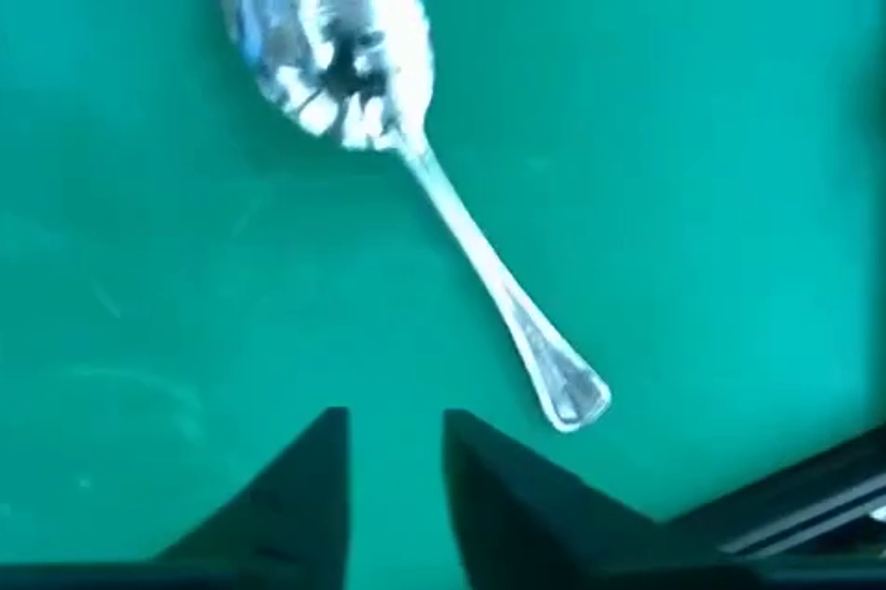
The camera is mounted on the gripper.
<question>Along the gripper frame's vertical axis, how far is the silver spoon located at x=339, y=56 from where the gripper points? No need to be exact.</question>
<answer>7 cm up</answer>
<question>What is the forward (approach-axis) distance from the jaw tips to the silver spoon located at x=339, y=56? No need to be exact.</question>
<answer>6 cm</answer>
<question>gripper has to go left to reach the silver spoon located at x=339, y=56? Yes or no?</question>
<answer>yes</answer>
